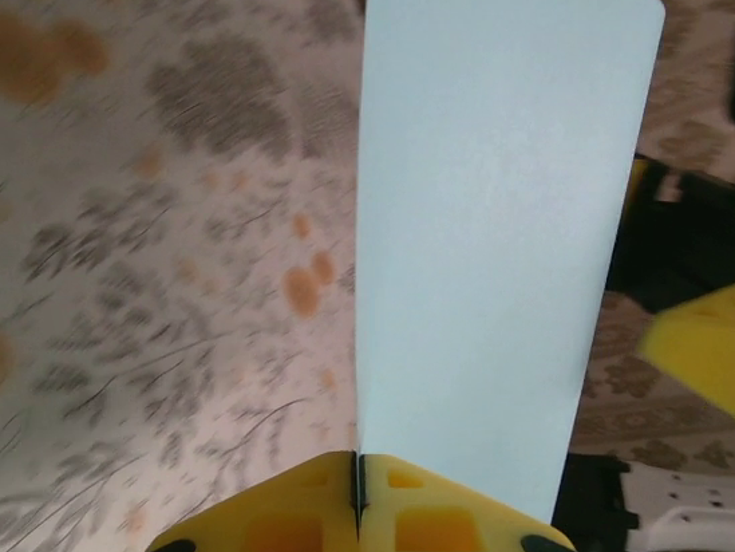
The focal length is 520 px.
<question>Which has the larger distance to the camera, the spot at (694,369) or the spot at (292,106)? Tell me briefly.</question>
<answer>The spot at (292,106), I'd say.</answer>
<question>the spot at (632,444) further from lens than the spot at (273,276)
True or false?</question>
<answer>true</answer>
<question>Judge whether the spot at (38,382) lies more than 10 cm away from the camera. True or false?</question>
<answer>true</answer>
<question>What is the distance between the camera and the spot at (727,314)? Tell me briefly.</question>
<answer>The camera is 15.2 cm from the spot at (727,314).</answer>
<question>Need depth of the spot at (221,198) from the camera. Tell me briefly.</question>
<answer>The camera is 33.7 cm from the spot at (221,198).</answer>
